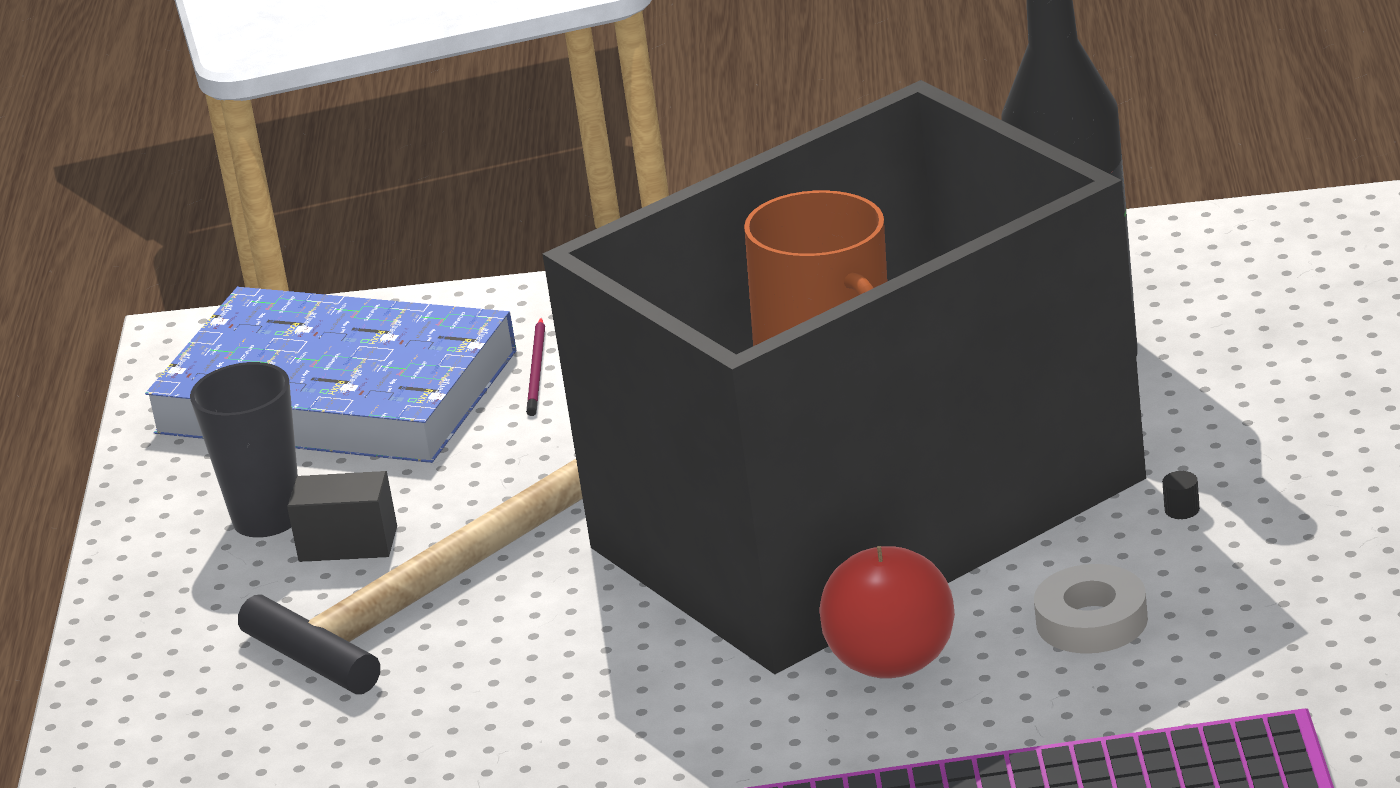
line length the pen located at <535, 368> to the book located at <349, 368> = 13 cm.
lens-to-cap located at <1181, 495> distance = 272 cm.
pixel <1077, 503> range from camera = 274 cm.
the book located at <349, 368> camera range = 295 cm.
